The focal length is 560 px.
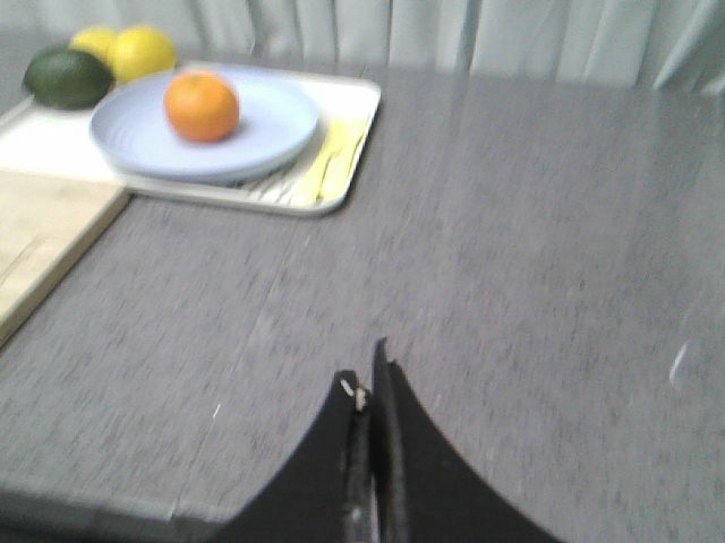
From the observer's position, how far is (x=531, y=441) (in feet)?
1.067

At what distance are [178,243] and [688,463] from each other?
0.385 m

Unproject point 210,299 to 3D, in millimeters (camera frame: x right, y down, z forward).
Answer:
(-109, 30, 409)

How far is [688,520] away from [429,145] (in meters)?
0.415

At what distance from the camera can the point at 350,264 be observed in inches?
17.44

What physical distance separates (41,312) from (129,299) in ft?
0.194

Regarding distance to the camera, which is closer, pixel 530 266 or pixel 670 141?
pixel 530 266

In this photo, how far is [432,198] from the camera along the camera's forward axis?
522 millimetres

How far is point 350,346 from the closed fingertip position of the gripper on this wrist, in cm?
26.2

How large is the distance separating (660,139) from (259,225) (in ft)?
1.490

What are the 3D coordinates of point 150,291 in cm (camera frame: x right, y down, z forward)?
(-15.5, 2.4, 41.5)

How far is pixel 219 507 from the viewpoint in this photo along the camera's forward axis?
0.295 m

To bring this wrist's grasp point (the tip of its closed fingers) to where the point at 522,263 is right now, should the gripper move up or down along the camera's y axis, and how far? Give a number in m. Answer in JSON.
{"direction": "up", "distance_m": 0.028}

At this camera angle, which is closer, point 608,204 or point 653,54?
point 608,204

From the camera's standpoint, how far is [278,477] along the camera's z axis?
76mm

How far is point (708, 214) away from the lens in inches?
20.23

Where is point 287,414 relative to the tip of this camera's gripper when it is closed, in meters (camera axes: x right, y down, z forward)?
(-0.046, 0.062, 0.219)

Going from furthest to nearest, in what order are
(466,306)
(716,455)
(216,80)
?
(216,80) > (466,306) > (716,455)

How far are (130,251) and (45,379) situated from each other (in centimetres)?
12.7

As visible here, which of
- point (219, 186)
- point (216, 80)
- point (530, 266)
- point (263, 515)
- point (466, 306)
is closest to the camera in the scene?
point (263, 515)

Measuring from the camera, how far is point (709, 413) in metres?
0.344

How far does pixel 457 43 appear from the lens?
735mm

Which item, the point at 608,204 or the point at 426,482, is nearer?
the point at 426,482

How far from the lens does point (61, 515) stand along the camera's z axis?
0.305m

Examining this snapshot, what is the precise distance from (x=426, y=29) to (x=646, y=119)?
29.6 cm

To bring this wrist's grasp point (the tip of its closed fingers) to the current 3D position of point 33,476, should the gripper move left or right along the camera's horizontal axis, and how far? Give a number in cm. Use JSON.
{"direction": "left", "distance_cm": 18.1}

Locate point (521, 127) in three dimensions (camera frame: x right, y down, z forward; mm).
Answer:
(185, -149, 637)
